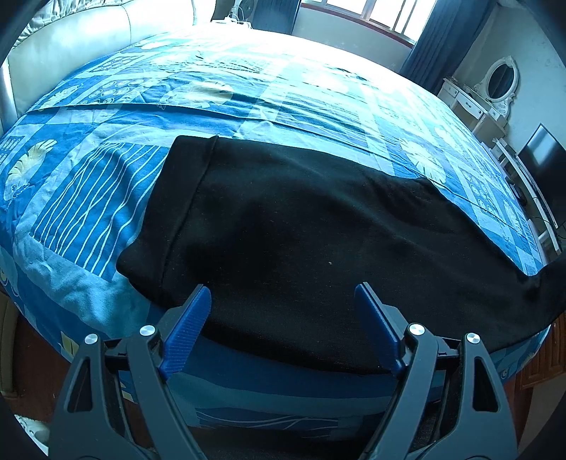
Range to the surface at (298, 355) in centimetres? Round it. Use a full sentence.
The surface at (298, 355) appears at a camera distance of 11 cm.
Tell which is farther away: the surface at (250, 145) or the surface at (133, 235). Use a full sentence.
Of the surface at (250, 145) and the surface at (133, 235), the more distant from the viewpoint is the surface at (250, 145).
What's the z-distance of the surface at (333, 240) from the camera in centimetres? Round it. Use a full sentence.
The camera sees the surface at (333, 240) at a depth of 16 cm.
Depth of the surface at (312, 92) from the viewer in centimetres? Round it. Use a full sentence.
The surface at (312, 92) lies at roughly 38 cm from the camera.
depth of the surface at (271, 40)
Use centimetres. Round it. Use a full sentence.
The surface at (271, 40) lies at roughly 74 cm from the camera.
